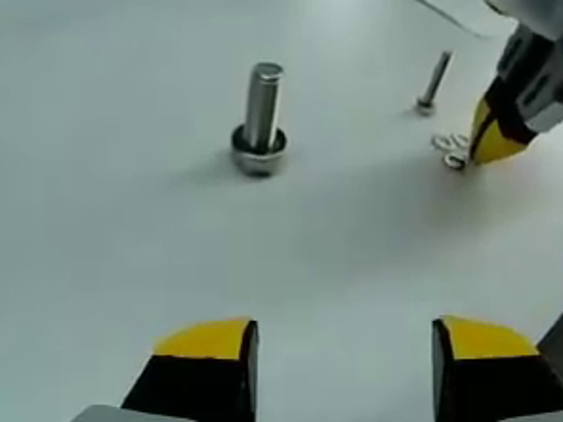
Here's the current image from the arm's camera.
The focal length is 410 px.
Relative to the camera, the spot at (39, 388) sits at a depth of 14.8 cm.
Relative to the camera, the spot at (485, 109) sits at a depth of 27.5 cm.
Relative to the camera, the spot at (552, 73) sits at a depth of 20.1 cm.
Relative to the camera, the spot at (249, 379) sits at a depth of 8.8 cm.
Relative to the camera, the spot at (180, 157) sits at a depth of 25.7 cm.
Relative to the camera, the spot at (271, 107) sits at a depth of 22.7 cm.
